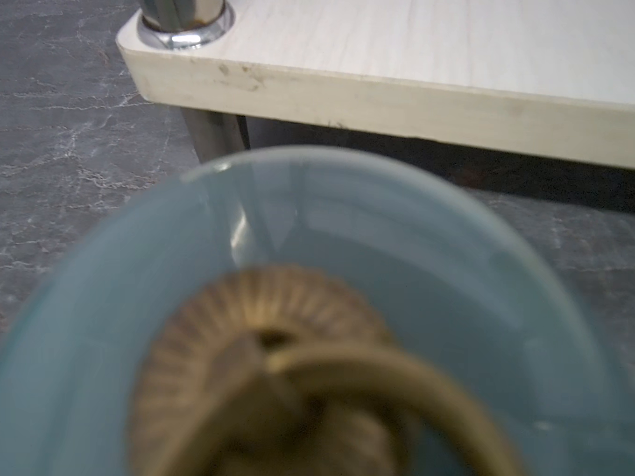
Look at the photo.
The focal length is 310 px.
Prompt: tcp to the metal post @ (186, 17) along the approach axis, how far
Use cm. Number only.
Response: 5.0

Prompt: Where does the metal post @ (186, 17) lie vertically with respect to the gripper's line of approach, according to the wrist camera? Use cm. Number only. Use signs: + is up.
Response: +10.7

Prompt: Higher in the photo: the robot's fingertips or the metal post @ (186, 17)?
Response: the metal post @ (186, 17)

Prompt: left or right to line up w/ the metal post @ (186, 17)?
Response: left

